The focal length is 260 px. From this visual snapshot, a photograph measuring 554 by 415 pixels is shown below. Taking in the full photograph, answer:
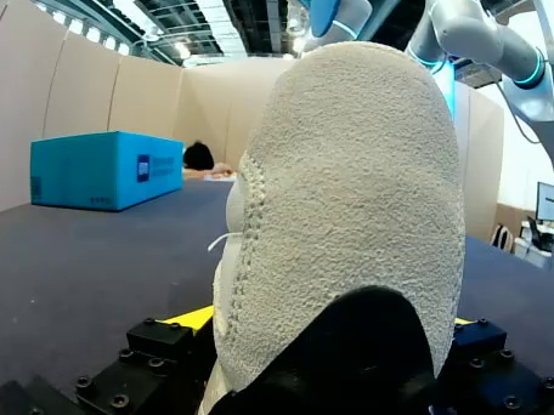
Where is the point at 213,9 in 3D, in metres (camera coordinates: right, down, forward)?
(-1.304, -3.490, 3.470)

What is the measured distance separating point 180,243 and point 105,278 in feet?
0.374

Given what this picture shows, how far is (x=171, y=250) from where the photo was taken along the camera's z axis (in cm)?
25.9

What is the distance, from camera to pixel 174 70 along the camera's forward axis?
244.6 centimetres

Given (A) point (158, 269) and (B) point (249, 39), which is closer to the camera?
(A) point (158, 269)

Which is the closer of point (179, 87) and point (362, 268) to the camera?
point (362, 268)

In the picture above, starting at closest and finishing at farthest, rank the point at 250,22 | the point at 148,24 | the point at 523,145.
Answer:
the point at 523,145
the point at 148,24
the point at 250,22

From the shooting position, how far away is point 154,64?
221.7 centimetres

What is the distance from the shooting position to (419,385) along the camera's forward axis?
3.9cm

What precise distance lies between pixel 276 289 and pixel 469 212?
2.877 metres

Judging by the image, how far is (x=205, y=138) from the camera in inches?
99.41

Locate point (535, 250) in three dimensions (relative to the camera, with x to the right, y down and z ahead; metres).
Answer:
(1.891, 0.324, 1.157)

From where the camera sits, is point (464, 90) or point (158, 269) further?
point (464, 90)

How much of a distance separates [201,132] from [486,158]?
309.0 cm

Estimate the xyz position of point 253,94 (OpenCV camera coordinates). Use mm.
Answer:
(-261, -1105, 2344)

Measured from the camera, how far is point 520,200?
1818mm

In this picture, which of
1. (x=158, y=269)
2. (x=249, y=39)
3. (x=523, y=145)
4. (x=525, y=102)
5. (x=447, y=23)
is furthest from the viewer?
(x=249, y=39)

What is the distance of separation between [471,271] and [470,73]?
3.909m

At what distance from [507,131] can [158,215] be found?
3.486 metres

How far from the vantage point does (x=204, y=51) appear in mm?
4948

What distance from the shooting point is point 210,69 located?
7.966 feet

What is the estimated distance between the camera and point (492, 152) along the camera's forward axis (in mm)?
2073

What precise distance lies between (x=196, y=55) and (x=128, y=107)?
358.5 centimetres
